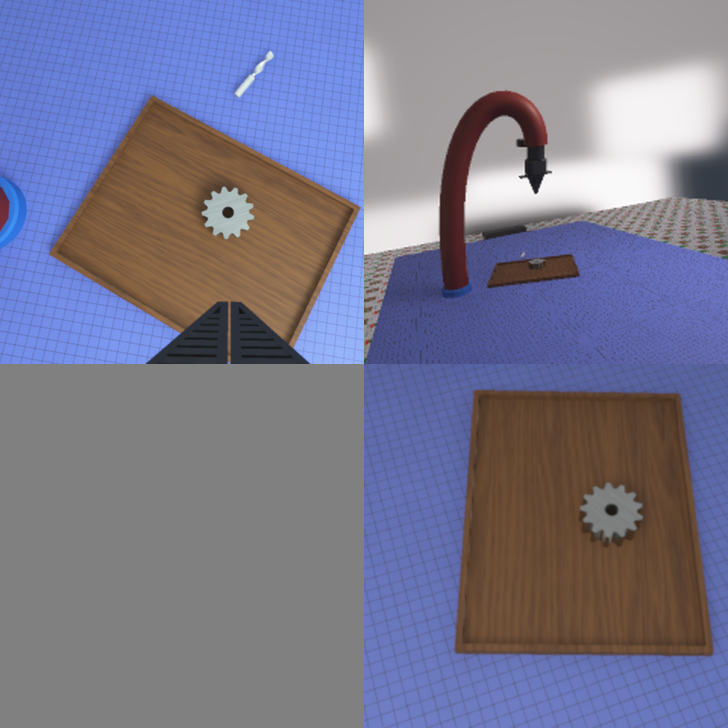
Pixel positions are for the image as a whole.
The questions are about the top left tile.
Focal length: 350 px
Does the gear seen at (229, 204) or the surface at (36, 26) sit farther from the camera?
the surface at (36, 26)
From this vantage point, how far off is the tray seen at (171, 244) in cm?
40.9 cm
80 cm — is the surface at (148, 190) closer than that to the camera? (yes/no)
yes
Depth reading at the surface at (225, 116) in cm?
43.7 cm
